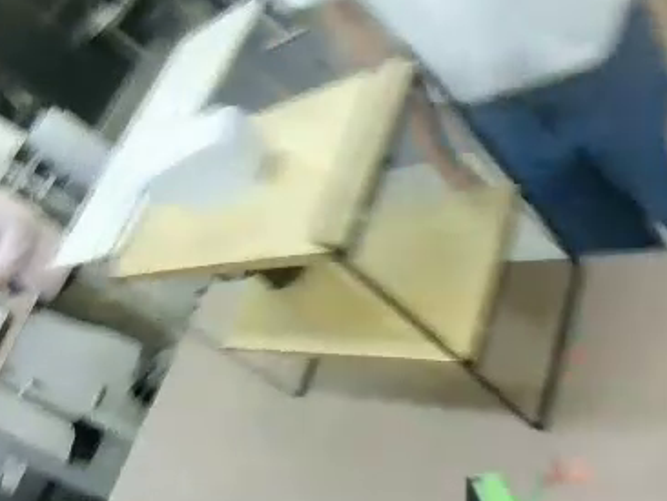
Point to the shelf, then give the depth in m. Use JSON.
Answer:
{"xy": [358, 217], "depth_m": 0.473}

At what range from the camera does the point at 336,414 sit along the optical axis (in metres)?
0.862

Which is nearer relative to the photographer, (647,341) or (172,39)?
(647,341)

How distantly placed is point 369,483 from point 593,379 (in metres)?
0.298

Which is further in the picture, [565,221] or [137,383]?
[137,383]

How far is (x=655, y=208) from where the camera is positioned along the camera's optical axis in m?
0.875

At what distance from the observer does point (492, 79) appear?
77.0 centimetres

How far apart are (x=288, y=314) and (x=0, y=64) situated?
230.25 inches

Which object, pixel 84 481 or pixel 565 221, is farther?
pixel 84 481

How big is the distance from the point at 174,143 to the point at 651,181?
0.638 meters

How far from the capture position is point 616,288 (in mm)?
678

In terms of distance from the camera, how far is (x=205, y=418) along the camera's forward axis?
1053 mm

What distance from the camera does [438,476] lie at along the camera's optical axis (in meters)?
0.700

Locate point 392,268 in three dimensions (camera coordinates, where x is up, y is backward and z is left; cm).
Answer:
(-1.9, -69.6, -6.3)

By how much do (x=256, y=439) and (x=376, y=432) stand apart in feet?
0.743

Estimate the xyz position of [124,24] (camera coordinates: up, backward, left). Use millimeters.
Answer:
(2317, -6113, 2049)

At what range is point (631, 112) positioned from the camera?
0.762 metres

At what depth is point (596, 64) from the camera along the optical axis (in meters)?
0.723
